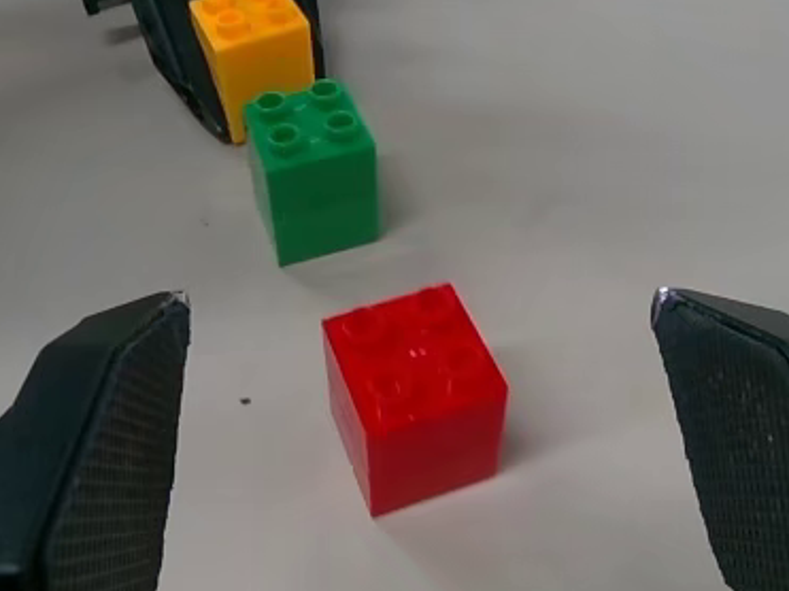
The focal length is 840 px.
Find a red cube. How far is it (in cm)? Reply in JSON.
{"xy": [417, 381], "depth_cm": 16.8}
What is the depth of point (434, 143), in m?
0.275
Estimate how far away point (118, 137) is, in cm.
28.1
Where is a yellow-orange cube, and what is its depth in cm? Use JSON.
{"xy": [252, 26], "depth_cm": 24.8}
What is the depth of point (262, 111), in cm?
22.6
